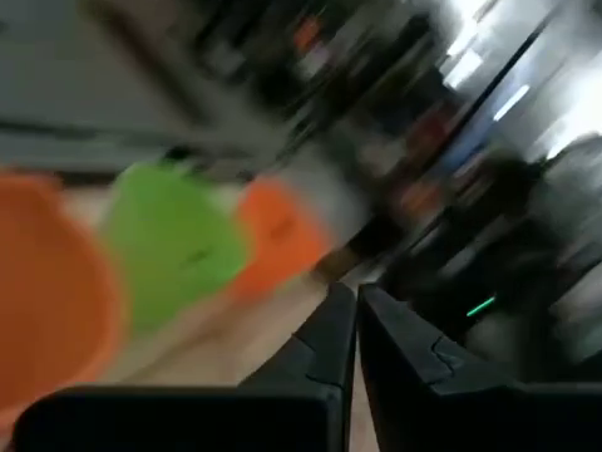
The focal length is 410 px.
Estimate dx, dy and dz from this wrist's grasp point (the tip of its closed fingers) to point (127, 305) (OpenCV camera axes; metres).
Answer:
(-0.178, 0.055, 0.278)

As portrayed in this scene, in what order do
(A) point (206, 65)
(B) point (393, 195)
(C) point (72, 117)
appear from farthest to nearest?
(A) point (206, 65), (C) point (72, 117), (B) point (393, 195)

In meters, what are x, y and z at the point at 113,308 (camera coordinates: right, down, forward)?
(-0.112, 0.049, 0.248)

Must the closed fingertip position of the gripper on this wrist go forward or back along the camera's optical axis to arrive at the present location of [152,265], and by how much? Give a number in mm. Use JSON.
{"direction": "forward", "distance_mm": 243}

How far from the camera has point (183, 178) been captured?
0.457m

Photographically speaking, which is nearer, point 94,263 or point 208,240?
point 94,263

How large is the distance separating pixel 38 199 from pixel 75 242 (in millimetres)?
35

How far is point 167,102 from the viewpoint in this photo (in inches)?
118.34

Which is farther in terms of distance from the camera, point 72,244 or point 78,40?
point 78,40

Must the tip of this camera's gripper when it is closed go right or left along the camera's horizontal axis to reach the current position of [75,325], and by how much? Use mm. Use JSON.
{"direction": "left", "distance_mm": 155}

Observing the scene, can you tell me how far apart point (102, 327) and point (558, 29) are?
10.080ft

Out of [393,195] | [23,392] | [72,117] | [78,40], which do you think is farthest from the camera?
[78,40]

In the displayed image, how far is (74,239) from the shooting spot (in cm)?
27.1

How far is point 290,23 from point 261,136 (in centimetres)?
121.8

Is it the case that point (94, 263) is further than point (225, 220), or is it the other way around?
point (225, 220)

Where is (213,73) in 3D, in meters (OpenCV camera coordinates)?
(-0.886, -1.554, 4.191)

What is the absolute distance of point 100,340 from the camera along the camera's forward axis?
22.9cm

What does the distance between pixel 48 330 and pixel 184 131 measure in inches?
109.15

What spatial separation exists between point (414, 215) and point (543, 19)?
7.311ft

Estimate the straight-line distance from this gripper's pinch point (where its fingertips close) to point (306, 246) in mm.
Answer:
518

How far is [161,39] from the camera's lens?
3.823m

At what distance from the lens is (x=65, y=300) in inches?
10.63

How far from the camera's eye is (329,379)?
0.060 metres

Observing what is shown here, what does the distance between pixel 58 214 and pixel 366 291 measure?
245mm

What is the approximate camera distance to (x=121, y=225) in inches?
13.85

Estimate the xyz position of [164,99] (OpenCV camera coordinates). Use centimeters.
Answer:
(-98.9, -91.8, 300.5)

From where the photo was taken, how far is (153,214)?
1.534 feet
